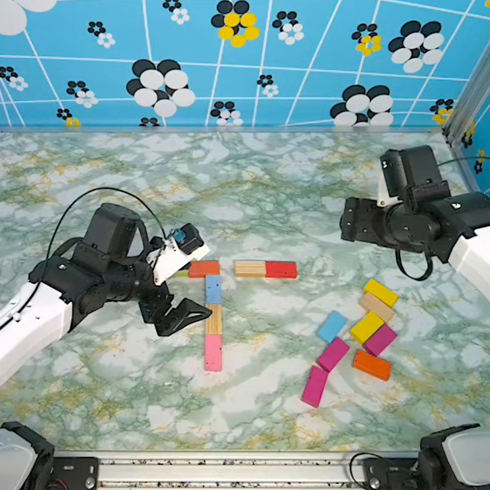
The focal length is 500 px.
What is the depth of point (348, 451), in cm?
78.5
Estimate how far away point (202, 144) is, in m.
1.208
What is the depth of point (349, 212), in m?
0.760
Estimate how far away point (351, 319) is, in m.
0.911
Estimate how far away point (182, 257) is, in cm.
69.0
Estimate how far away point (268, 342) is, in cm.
90.0
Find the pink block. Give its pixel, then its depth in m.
(212, 345), 0.885 m
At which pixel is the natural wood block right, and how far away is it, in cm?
(380, 308), 92.0 cm
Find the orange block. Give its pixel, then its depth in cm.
(362, 360), 87.9 cm
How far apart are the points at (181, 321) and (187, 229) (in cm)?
13.1
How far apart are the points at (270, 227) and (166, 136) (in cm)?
35.1
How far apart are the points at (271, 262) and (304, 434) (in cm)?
31.0
